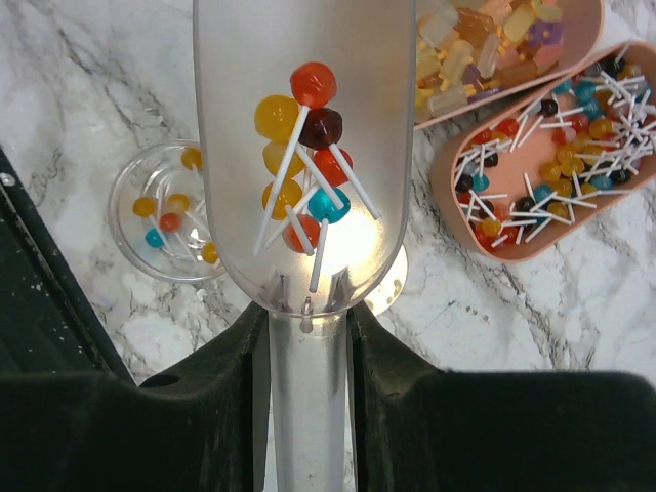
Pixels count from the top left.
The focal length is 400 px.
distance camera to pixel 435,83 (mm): 273
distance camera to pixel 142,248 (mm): 283
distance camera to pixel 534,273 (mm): 343
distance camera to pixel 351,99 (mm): 125
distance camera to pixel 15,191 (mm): 265
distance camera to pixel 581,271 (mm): 351
